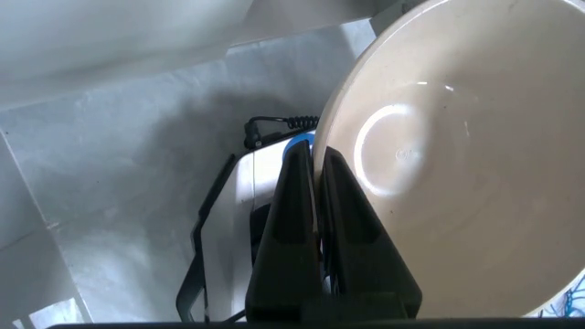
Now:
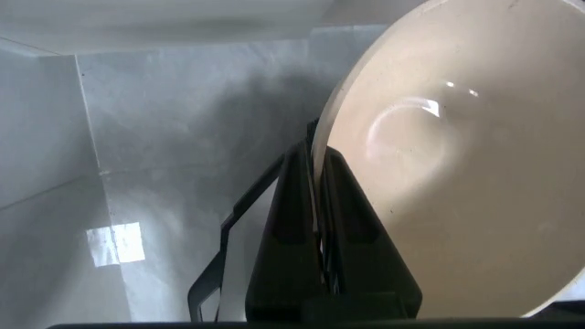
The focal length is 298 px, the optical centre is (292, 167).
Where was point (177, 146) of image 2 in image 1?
[125, 180]
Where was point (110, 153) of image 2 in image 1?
[55, 204]
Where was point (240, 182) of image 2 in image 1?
[194, 198]
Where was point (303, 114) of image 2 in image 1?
[236, 125]
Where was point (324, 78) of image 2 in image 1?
[246, 90]
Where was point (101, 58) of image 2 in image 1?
[25, 113]
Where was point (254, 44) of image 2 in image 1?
[177, 72]
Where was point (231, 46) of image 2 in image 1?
[156, 77]
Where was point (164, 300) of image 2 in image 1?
out of view
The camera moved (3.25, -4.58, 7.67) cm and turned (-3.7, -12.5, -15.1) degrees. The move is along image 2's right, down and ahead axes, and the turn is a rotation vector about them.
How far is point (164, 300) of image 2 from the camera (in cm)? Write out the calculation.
In image 1: out of view, so can't triangulate
Estimated depth: about 71.1 cm
